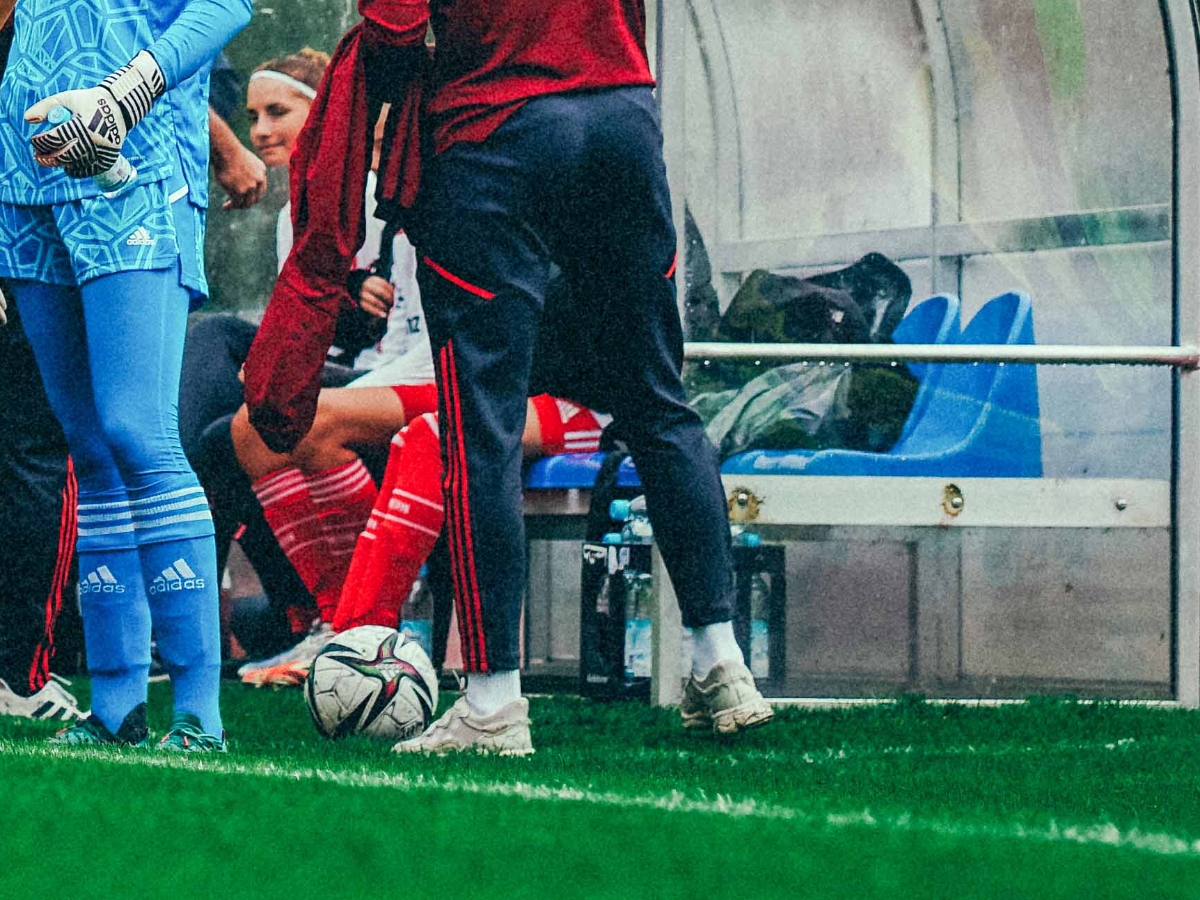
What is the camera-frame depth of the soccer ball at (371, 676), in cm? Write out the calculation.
Edge pixels: (305, 686), (439, 686)
Real size across the view ≈ 25.3 cm
Apparent size = 439 - 305 = 134 px
Focal length ≈ 7220 px
Distance from the camera = focal length * real size / apparent size = 7220 * 25.3 / 134 = 1363.2 cm
